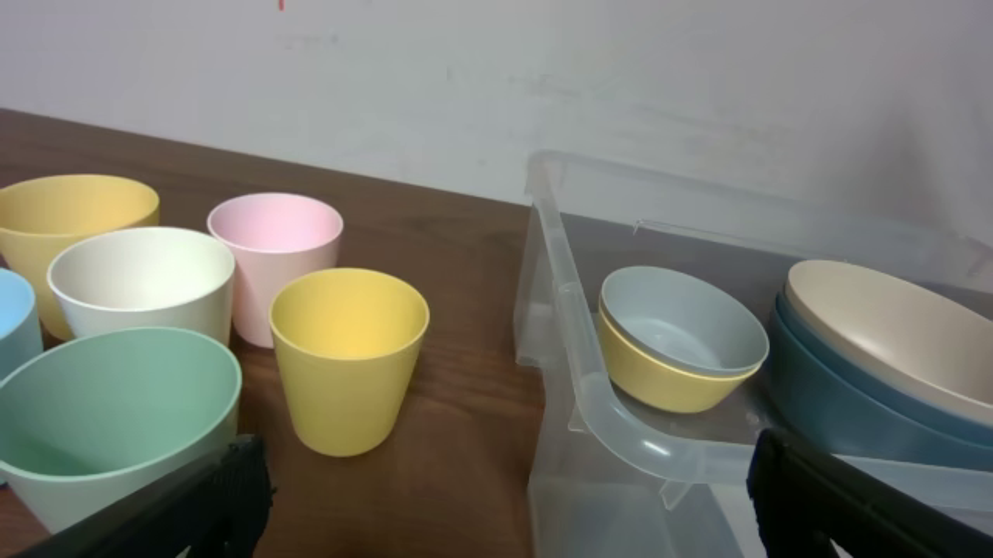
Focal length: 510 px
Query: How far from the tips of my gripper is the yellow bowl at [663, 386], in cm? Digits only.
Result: 25.7
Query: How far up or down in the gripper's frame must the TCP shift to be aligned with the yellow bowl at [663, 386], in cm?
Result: 13.3 down
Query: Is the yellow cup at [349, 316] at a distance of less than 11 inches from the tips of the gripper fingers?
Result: Yes.
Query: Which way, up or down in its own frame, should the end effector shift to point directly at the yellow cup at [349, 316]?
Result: down
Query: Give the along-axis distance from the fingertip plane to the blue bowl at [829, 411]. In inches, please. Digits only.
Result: 7.1
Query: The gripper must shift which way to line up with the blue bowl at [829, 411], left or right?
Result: right
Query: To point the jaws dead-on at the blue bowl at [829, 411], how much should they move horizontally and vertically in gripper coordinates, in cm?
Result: 21.0 right; 14.3 down
